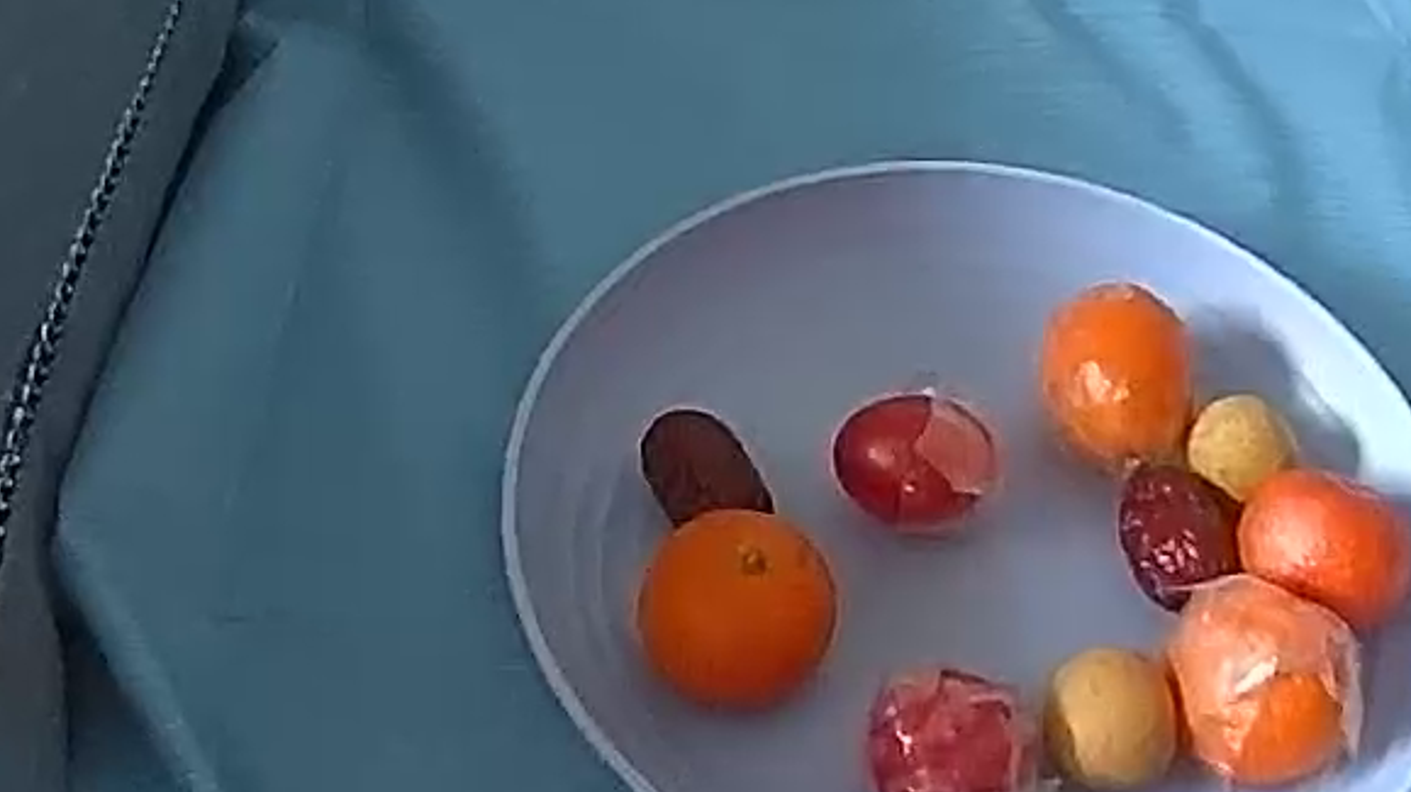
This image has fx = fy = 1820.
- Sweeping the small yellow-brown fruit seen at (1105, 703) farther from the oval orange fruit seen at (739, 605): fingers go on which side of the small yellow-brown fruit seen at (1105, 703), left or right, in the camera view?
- Left
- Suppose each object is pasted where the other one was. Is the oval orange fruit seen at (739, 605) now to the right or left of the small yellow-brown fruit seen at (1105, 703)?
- Right
